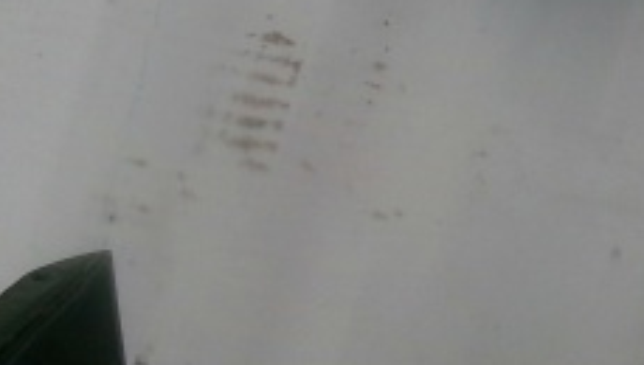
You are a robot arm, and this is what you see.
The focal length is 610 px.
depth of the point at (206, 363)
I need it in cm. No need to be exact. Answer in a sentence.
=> The distance from the camera to the point at (206, 363) is 31 centimeters.
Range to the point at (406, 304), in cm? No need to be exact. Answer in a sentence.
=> The distance between the camera and the point at (406, 304) comes out to 31 centimeters.
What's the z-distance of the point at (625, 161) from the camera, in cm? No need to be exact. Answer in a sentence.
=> The distance from the camera to the point at (625, 161) is 31 centimeters.
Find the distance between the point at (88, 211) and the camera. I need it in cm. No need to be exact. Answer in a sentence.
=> The distance between the camera and the point at (88, 211) comes out to 31 centimeters.
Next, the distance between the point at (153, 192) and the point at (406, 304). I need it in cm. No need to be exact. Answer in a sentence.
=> The 3D distance between the point at (153, 192) and the point at (406, 304) comes to 14 centimeters.
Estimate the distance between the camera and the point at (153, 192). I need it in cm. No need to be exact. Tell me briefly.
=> The point at (153, 192) sits 31 centimeters from the camera.
